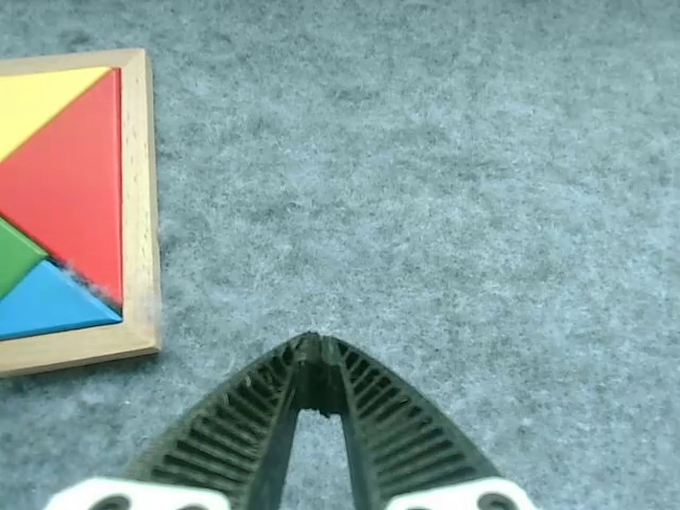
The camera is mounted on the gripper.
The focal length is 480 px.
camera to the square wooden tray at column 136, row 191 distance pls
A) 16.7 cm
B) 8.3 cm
A
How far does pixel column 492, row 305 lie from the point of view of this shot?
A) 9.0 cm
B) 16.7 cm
B
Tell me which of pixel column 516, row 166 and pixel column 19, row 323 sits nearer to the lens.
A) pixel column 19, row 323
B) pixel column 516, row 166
A
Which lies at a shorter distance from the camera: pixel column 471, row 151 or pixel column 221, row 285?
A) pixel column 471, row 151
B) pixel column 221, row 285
B
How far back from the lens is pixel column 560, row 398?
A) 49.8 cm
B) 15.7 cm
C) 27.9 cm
B
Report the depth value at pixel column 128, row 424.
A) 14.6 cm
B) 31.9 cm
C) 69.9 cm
A
